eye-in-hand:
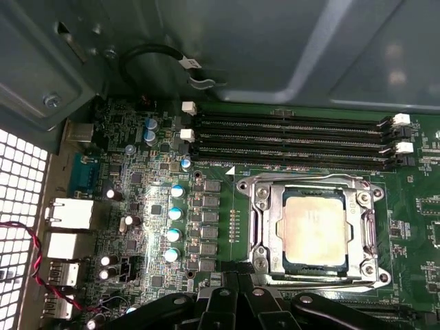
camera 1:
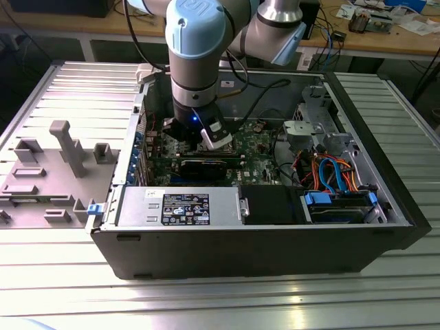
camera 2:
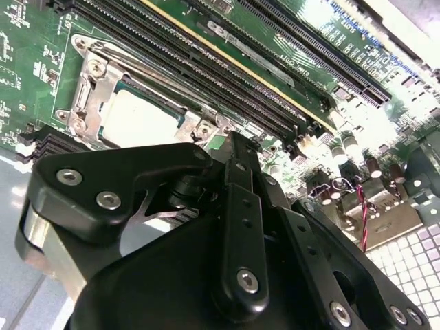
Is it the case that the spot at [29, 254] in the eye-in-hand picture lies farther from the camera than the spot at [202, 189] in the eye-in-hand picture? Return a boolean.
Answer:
False
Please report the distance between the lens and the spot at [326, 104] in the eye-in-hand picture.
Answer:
7.9 inches
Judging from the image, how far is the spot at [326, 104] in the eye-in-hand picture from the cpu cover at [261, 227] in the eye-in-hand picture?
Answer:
4.0 inches
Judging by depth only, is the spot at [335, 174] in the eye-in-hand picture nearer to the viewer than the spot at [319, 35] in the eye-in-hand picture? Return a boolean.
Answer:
False
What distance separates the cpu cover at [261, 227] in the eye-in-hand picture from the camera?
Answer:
7.0 inches
